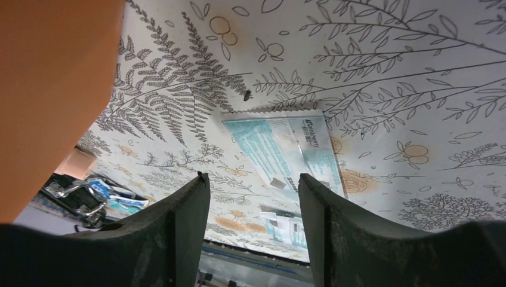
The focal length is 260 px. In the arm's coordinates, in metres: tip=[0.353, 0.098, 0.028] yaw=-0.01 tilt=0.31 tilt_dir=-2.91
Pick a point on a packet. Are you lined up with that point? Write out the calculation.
Packet: at (281, 139)
Spot straight below the gripper: (264, 149)
Offset right in the image ≈ 0.010 m
Offset up in the image ≈ 0.015 m
Image right, in the arm's axes = (cos(yaw), sin(yaw)) = (cos(-0.01), sin(-0.01)) = (1.000, -0.010)
Image up, in the arm's axes = (-sin(yaw), cos(yaw)) = (0.010, 1.000)
Move = offset right × image right + offset up × image up = 0.010 × (1.000, -0.010) + 0.015 × (0.010, 1.000) = (0.010, 0.015) m
Target = tip + move = (0.353, 0.098) + (0.010, 0.015) = (0.363, 0.113) m
Length of the move = √(0.010² + 0.015²) = 0.018 m
Lined up (within 0.02 m)? 0.018 < 0.02, so yes
